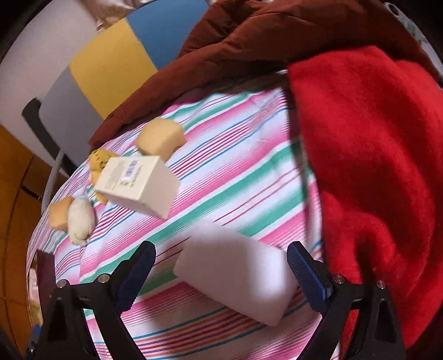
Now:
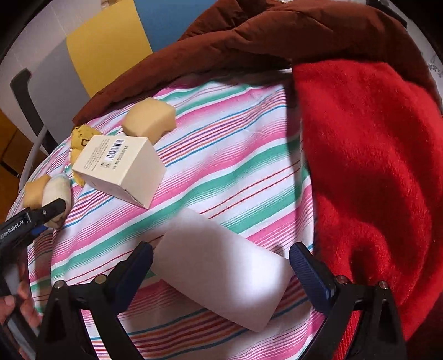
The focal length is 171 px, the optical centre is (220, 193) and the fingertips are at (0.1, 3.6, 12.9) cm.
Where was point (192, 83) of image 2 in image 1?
[196, 98]
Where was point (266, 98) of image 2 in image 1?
[267, 103]
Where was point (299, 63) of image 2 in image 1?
[292, 63]
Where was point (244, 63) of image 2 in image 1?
[241, 71]
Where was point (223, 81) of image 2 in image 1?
[225, 91]
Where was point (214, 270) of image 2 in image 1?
[231, 270]
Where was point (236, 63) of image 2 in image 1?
[233, 72]
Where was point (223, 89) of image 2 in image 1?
[225, 99]
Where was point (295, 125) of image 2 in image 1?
[297, 126]
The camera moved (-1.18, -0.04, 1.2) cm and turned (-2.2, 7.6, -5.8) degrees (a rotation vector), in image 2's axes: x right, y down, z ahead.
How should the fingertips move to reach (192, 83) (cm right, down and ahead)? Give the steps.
In image 1: (196, 98)
Lens distortion: too large to triangulate
Depth ≈ 23.7 cm
Right of the camera ≈ -4.6 cm
Down from the camera ≈ -18.3 cm
Offset = (right, down, depth) - fingertips = (-4.6, -18.3, 23.7) - (0.1, 3.6, 12.9) = (-4.7, -21.9, 10.8) cm
Would the fingertips close on that exact spot? no
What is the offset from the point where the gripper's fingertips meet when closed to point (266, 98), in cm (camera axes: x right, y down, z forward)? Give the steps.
In image 1: (267, 103)
Lens distortion: too large to triangulate
Depth ≈ 19.4 cm
Right of the camera ≈ 6.0 cm
Down from the camera ≈ -12.6 cm
Offset = (right, down, depth) - fingertips = (6.0, -12.6, 19.4) - (0.1, 3.6, 12.9) = (5.9, -16.2, 6.5) cm
Would the fingertips close on that exact spot? no
